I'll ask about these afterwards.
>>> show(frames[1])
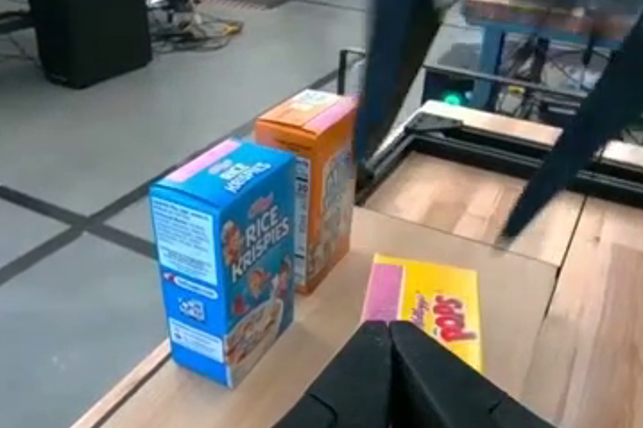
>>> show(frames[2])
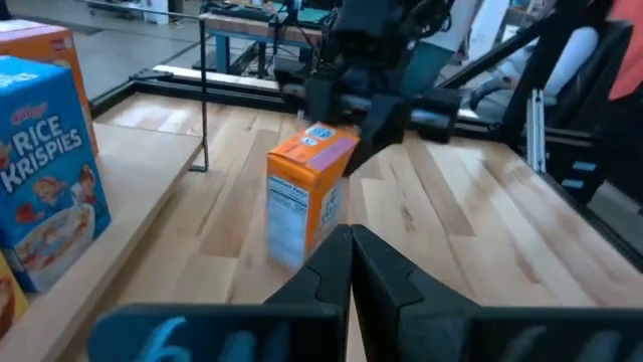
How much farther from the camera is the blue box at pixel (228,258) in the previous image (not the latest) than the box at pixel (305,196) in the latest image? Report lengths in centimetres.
4.3 cm
